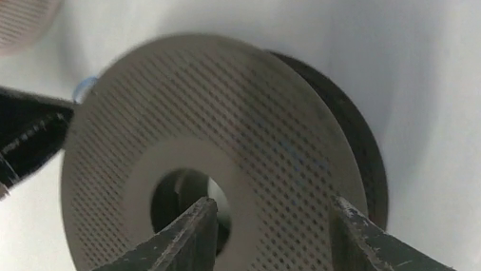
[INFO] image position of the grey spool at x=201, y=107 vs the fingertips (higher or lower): higher
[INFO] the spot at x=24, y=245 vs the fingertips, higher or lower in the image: lower
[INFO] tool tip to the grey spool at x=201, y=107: 3.4 inches
